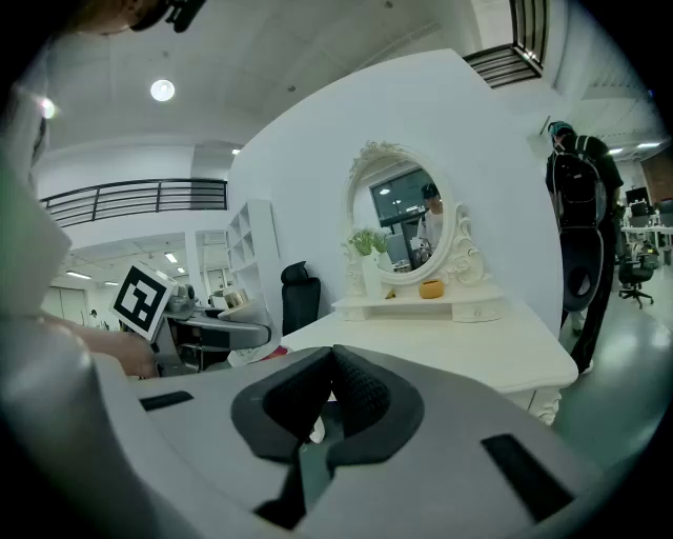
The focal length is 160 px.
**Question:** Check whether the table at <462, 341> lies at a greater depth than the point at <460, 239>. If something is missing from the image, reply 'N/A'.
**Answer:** no

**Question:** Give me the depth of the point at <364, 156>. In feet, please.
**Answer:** 2.3

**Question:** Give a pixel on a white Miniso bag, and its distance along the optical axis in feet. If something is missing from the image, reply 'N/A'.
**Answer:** N/A

